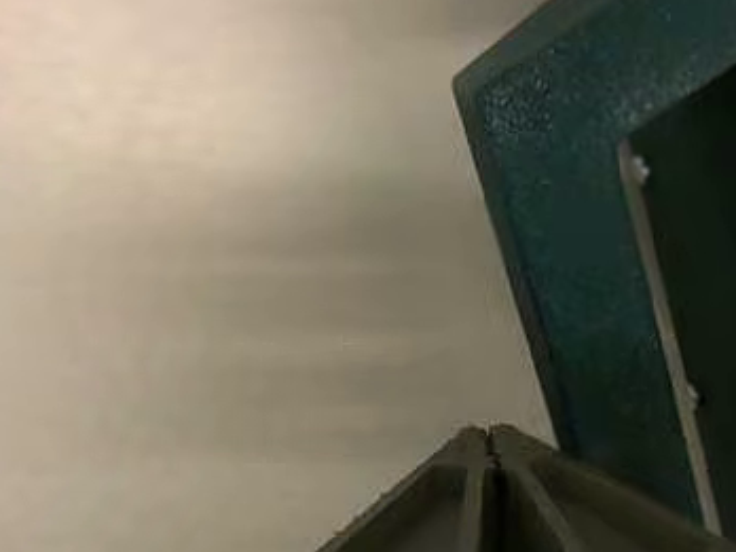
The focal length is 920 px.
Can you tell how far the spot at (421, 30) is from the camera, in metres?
0.190 metres.
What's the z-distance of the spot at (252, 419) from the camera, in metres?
0.212 metres.
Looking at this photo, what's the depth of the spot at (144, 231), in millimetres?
199 millimetres.
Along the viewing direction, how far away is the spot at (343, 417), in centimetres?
21.3 centimetres.
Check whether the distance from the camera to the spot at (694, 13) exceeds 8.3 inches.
No.
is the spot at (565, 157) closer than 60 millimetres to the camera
No.
